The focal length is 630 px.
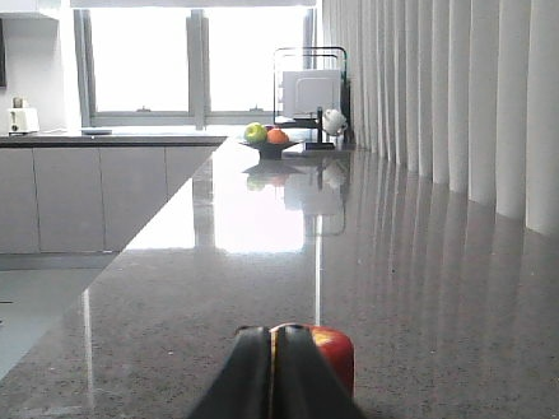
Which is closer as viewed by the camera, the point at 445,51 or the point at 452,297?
the point at 452,297

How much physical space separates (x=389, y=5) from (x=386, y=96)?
1.006 ft

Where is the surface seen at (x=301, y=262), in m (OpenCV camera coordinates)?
(0.029, 0.073, 0.854)

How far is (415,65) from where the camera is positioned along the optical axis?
185.5 cm

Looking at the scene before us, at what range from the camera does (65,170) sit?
3.974 m

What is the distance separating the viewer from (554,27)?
97.5cm

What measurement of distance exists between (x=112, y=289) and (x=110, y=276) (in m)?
0.060

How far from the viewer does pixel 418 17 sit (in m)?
1.789

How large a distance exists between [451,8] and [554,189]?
617 mm

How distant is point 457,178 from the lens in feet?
4.930

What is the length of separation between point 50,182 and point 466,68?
10.462 feet

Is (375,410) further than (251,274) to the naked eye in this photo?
No

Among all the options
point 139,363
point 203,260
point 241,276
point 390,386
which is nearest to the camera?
point 390,386

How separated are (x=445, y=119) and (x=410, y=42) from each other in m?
0.381

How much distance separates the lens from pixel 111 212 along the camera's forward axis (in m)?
4.041

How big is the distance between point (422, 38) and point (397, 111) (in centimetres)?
35.3

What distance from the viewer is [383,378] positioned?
1.631ft

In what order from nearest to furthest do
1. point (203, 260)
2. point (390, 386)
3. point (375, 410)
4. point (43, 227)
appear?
1. point (375, 410)
2. point (390, 386)
3. point (203, 260)
4. point (43, 227)

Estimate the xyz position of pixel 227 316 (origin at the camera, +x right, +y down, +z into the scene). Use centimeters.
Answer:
(-5.4, 11.0, 64.3)

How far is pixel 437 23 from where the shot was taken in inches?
62.70

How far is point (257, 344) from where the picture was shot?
4.37 inches

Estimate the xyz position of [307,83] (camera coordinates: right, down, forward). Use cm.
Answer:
(14.4, -65.2, 325.3)

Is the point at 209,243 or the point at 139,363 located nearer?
the point at 139,363
